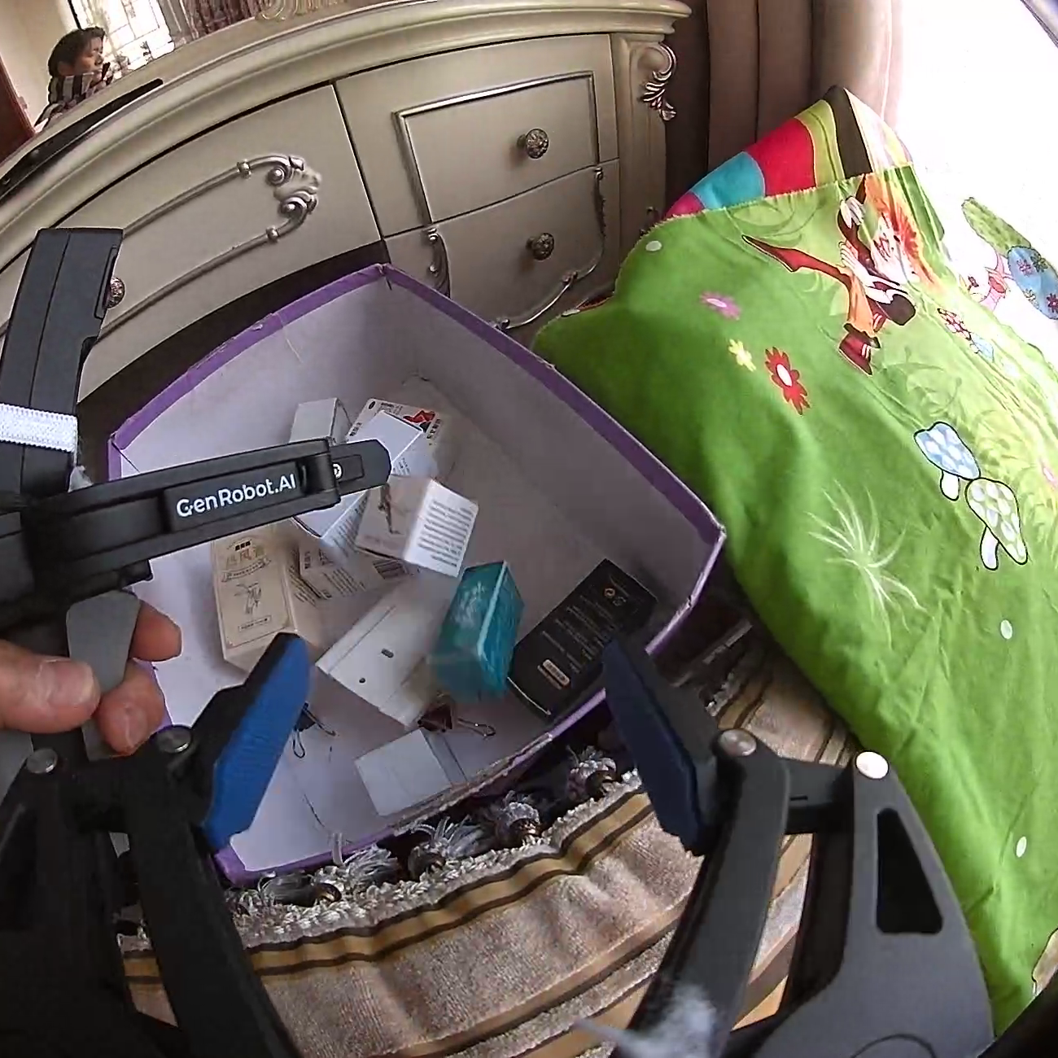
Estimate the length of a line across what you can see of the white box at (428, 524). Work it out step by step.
Physical span ≈ 5.7 cm
Edge pixels: (368, 504), (469, 538)
Apparent span = √((469 - 368)² + (538 - 504)²) = 107 px
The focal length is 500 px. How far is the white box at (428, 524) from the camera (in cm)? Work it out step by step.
Depth = focal length · physical span / apparent span = 500 · 5.7 / 107 = 26.6 cm
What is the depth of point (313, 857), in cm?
14.0
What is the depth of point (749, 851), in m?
0.05
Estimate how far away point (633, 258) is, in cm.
24.7
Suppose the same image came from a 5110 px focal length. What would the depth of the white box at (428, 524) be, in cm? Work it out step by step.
Depth = focal length · physical span / apparent span = 5110 · 5.7 / 107 = 272.2 cm
